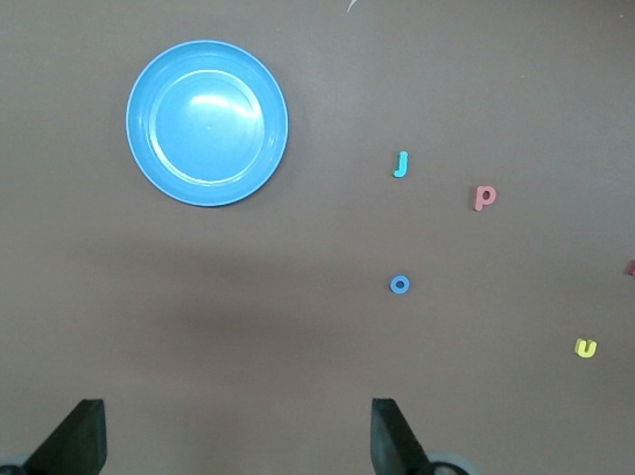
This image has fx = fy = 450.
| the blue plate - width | 0.197 meters. |
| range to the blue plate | 0.564 meters. |
